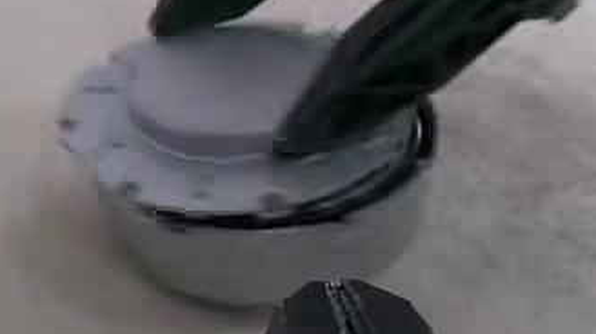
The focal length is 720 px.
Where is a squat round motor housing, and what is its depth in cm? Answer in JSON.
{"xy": [233, 225], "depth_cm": 16.3}
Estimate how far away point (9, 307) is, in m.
0.19
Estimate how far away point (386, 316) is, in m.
0.08
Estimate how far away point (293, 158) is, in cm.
17.1
